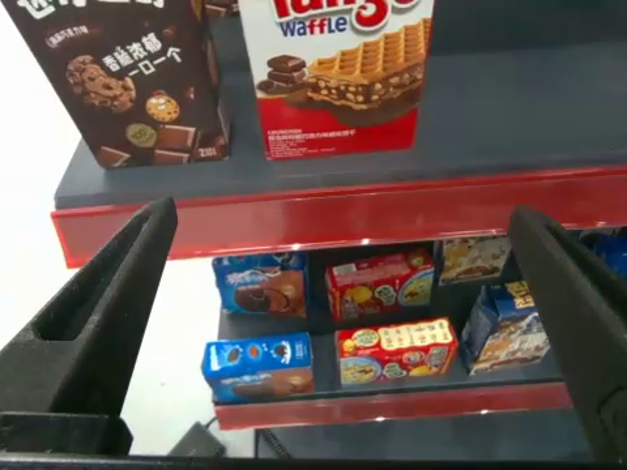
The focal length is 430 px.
viewer distance to the spot at pixel 196,225 (m) = 0.268
the spot at pixel 406,350 depth (m) = 0.525
depth of the spot at pixel 442,303 (m) = 0.639
proximity winner the spot at pixel 116,257 vs the spot at pixel 520,306 = spot at pixel 116,257
camera range to the spot at pixel 414,89 (m) = 0.243
the spot at pixel 433,389 depth estimate (m) = 0.553
dist the spot at pixel 414,89 to the spot at pixel 196,225 (m) = 0.153
